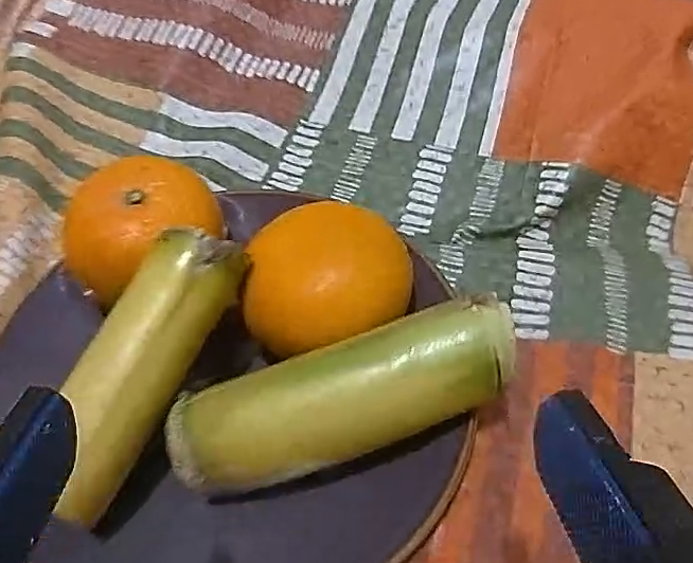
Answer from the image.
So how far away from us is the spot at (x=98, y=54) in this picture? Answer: 0.361 m
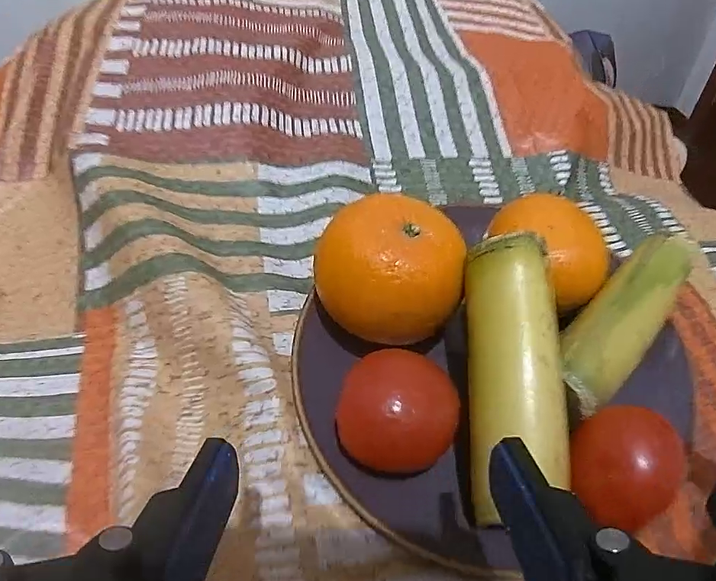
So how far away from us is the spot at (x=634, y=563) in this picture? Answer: 0.061 m
